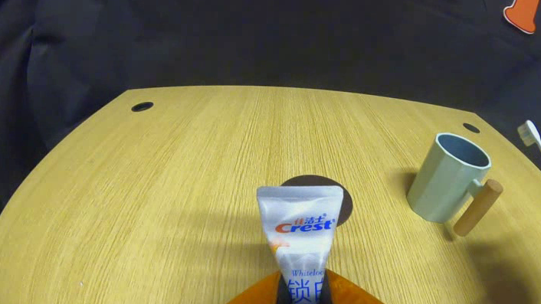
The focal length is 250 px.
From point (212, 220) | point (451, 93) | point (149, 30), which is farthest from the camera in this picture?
point (451, 93)

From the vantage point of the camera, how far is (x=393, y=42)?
0.456 m

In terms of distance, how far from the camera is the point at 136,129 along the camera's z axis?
0.455 metres

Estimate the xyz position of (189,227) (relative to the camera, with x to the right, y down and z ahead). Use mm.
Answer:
(-98, 98, 268)

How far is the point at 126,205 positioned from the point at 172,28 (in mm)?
408

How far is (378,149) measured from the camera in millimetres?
405

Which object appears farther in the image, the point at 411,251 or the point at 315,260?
the point at 411,251

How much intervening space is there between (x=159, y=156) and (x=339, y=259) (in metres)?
0.327

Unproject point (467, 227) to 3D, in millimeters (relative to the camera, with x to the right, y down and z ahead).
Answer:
(231, 98, 209)

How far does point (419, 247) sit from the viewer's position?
23.1 centimetres

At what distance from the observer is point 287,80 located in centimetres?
56.3

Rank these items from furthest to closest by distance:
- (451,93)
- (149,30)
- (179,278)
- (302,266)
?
(451,93) > (149,30) > (179,278) > (302,266)

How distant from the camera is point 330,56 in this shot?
0.499m

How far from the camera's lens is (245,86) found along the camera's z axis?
58.9cm

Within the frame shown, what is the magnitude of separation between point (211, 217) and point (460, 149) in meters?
0.337

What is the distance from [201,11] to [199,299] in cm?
54.0

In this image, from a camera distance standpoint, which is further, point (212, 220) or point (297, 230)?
point (212, 220)

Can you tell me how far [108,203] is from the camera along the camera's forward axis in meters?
0.292

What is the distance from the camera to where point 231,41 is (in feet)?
1.554

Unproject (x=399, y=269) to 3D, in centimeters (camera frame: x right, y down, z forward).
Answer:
(13.7, 14.4, 21.0)

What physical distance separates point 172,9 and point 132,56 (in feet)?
0.520

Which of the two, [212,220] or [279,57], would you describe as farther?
[279,57]

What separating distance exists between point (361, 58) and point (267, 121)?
274mm
